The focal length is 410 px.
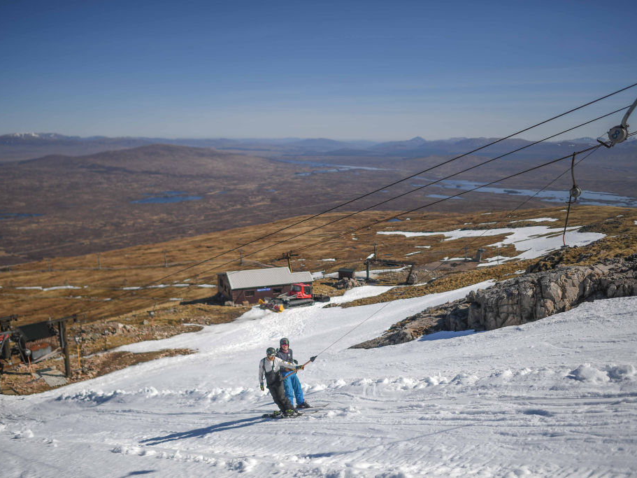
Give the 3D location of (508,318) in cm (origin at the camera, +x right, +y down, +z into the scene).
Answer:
(735, 309, 1594)

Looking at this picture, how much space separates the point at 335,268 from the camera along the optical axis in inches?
2835

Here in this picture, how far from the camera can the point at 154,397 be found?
55.4 feet

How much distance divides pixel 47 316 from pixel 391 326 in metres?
62.1

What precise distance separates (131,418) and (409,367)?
396 inches

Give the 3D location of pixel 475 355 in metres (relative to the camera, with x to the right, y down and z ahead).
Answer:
(4.94, 3.66, 12.96)

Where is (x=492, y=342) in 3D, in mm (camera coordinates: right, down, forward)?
(5880, 3505, 13935)

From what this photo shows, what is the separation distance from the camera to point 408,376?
1241 cm

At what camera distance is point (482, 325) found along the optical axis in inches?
654

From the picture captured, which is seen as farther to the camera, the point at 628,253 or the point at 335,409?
the point at 628,253

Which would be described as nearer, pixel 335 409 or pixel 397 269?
pixel 335 409

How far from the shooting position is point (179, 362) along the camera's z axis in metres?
24.4

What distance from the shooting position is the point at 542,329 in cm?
1386

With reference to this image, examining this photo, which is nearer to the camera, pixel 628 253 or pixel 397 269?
pixel 628 253

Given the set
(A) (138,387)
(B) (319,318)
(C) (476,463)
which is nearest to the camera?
(C) (476,463)

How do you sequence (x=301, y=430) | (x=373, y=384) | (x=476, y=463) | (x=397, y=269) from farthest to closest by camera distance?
(x=397, y=269) > (x=373, y=384) > (x=301, y=430) > (x=476, y=463)

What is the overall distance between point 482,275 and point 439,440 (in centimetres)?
2581

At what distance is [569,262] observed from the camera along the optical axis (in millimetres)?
21020

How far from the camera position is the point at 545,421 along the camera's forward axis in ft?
26.5

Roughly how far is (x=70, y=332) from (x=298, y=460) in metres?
32.0

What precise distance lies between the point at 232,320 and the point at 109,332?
10.0m

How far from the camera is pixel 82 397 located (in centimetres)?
1915

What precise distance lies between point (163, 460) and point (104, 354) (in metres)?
21.3
